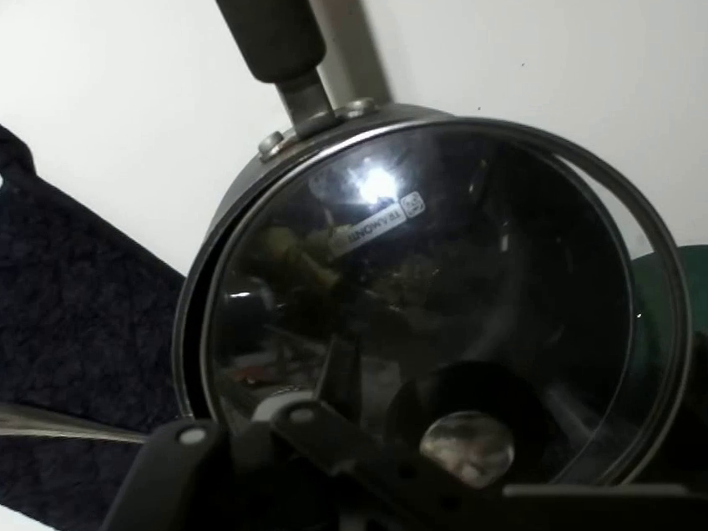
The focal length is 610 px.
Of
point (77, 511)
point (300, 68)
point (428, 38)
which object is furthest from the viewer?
point (77, 511)

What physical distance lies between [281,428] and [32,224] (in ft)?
0.83

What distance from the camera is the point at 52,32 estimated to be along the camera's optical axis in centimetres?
29.7

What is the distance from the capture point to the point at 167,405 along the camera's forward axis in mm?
350

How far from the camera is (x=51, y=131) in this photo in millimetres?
309

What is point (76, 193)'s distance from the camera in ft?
1.05

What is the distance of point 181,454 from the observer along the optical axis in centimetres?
10.5

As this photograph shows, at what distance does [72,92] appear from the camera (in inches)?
12.00

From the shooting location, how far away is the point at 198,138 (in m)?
0.32

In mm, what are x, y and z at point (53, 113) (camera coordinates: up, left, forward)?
(72, 141, 307)

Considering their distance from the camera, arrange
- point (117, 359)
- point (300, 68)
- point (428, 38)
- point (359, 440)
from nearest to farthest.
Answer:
point (359, 440)
point (300, 68)
point (428, 38)
point (117, 359)

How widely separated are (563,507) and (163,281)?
275 mm

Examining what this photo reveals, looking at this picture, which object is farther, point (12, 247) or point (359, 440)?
point (12, 247)

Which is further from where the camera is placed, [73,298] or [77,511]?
[77,511]

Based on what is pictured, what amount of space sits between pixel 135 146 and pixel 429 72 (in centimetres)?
15.1

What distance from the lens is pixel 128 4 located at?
29.7 centimetres

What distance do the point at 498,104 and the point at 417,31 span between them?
0.06 meters

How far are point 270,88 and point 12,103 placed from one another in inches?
4.61

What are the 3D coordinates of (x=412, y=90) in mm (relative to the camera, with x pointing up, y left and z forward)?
(91, -31, 319)

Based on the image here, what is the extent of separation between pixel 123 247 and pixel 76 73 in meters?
0.08

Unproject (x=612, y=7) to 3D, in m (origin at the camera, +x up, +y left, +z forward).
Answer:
(0.135, -0.135, 0.312)

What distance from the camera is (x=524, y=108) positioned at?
0.33 meters

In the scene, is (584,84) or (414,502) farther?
(584,84)
